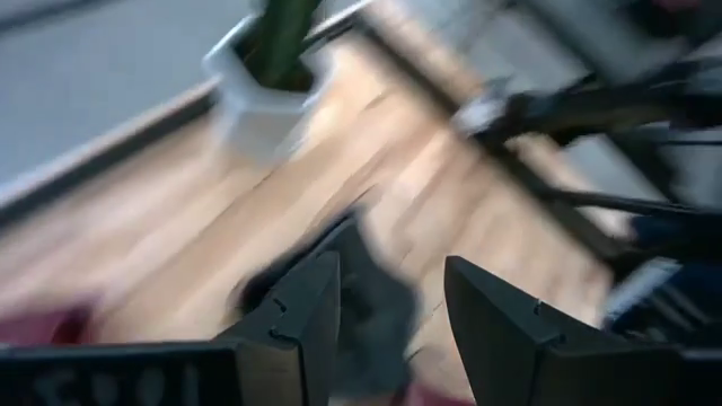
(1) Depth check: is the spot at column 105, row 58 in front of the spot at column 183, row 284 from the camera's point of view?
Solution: No.
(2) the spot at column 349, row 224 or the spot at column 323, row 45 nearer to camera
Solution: The spot at column 349, row 224.
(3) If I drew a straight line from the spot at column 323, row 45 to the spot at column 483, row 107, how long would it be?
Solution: 13.9 inches.
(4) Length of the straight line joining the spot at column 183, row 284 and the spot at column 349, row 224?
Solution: 8.7 inches.
